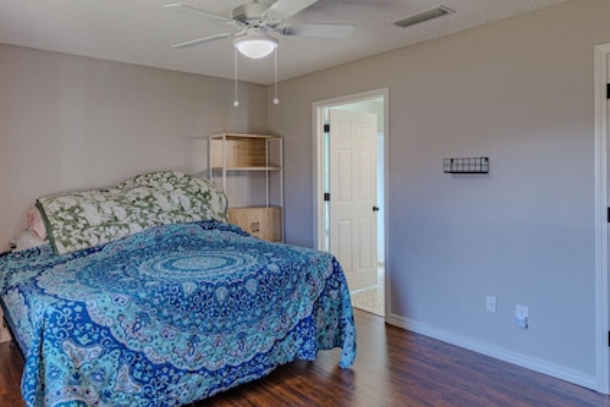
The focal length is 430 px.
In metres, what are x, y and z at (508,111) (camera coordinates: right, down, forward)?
(1.40, -0.65, 3.16)

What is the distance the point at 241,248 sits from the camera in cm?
322

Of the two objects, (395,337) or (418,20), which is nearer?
(418,20)

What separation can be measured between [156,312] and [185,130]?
2529 mm

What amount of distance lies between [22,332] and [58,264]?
68cm

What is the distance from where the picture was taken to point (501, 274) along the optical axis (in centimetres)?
328

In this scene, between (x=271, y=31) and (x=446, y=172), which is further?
(x=446, y=172)

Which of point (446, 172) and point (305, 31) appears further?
point (446, 172)

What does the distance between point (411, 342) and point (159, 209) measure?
231 centimetres

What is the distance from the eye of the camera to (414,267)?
3779 millimetres

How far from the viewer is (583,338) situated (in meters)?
2.95

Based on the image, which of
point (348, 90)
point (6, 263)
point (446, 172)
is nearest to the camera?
point (6, 263)

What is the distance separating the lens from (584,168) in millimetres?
2859

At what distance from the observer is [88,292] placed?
6.98ft

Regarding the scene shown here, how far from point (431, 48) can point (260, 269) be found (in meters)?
2.24

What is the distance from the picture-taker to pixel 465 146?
3393mm

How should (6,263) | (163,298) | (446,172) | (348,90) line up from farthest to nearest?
1. (348,90)
2. (446,172)
3. (6,263)
4. (163,298)

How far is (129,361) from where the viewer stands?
211 centimetres

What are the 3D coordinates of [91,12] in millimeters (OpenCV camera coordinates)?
(-1392, -1245, 2593)

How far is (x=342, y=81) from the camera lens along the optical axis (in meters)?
4.20

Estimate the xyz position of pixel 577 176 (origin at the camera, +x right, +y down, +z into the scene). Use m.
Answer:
(1.67, -0.18, 2.89)

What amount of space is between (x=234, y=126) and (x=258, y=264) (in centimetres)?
239

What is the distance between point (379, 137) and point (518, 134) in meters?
3.04
